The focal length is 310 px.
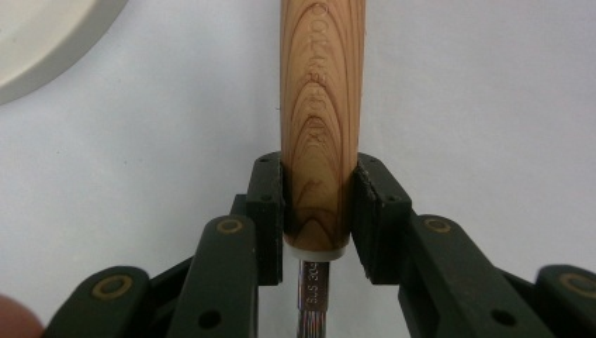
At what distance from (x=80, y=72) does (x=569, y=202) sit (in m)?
0.20

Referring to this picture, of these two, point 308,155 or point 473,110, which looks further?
point 473,110

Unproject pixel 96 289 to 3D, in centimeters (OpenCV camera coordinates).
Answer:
(-3.7, 2.2, 5.5)

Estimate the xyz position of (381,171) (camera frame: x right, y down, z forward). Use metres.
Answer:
(0.024, 0.001, 0.087)

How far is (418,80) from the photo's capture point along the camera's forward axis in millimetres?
115

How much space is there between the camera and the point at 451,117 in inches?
4.64

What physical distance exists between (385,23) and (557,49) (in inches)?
2.58

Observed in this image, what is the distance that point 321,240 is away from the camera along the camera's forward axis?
89mm

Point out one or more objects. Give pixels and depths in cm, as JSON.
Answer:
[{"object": "wooden-handled utensil", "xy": [322, 106], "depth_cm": 8.1}]

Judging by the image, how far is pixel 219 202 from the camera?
0.405ft

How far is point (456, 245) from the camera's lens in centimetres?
6.4

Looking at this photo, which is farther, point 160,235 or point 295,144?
point 160,235

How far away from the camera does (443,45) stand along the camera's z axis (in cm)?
11.3

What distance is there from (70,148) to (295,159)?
0.311 feet

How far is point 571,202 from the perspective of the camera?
12.4cm

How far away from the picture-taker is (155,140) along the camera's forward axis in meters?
0.12

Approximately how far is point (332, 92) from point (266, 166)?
1.13 inches

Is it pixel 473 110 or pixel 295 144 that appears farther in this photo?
pixel 473 110
